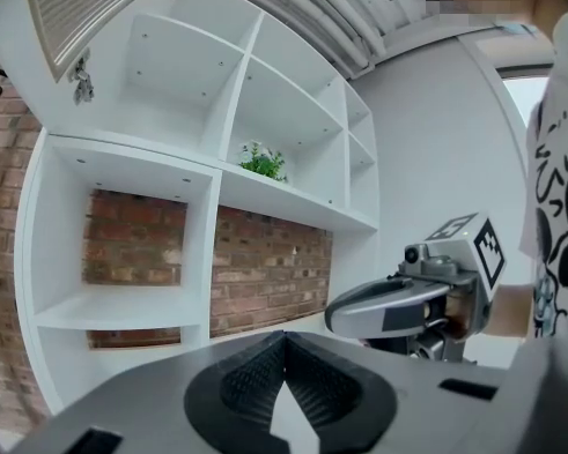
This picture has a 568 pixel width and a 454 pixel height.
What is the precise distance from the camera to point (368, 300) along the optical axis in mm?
124

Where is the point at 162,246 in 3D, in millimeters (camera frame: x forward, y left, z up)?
(455, 360, -52)

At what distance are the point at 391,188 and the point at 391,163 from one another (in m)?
0.176

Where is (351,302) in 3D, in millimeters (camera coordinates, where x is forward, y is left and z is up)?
(132, -56, -62)

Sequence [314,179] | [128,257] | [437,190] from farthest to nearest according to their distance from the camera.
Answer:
[437,190] → [314,179] → [128,257]

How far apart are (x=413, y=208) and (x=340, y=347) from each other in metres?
1.108

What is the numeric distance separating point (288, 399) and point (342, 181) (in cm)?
64.8

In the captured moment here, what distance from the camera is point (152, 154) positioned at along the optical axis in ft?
0.695

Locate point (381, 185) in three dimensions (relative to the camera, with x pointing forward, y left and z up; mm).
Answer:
(1064, -635, 283)

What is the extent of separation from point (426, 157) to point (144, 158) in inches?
50.11

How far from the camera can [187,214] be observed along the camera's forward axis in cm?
42.9

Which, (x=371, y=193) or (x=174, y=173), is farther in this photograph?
(x=371, y=193)

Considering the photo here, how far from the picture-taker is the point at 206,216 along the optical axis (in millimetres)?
267

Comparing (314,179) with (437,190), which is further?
(437,190)

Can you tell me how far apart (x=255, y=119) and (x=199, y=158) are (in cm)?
41.5

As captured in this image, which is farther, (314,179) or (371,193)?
(371,193)

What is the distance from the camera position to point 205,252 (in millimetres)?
256

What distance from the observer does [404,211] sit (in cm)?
93.3

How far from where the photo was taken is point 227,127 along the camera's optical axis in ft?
0.937

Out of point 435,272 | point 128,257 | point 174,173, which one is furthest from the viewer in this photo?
point 128,257

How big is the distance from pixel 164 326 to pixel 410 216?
3.842 feet

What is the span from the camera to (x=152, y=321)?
0.641 feet

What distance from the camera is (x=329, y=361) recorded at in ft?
0.203
